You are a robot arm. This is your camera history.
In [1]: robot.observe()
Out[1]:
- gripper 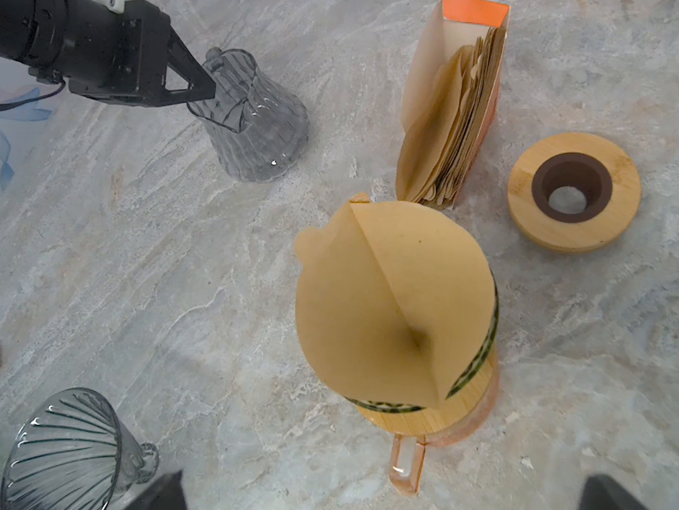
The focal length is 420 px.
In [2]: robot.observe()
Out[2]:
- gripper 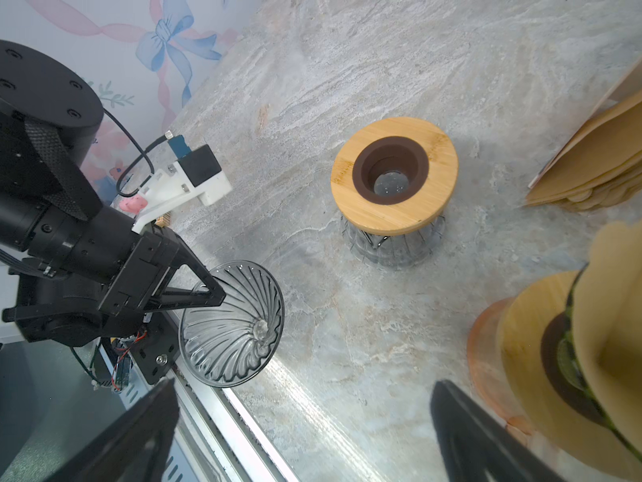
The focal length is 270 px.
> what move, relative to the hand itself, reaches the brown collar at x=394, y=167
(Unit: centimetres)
8.0 to the right, 3.5 up, 17.5 forward
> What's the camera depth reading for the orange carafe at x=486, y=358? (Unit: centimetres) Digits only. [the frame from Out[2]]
23.3
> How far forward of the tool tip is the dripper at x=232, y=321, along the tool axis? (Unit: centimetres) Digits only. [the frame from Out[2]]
16.0
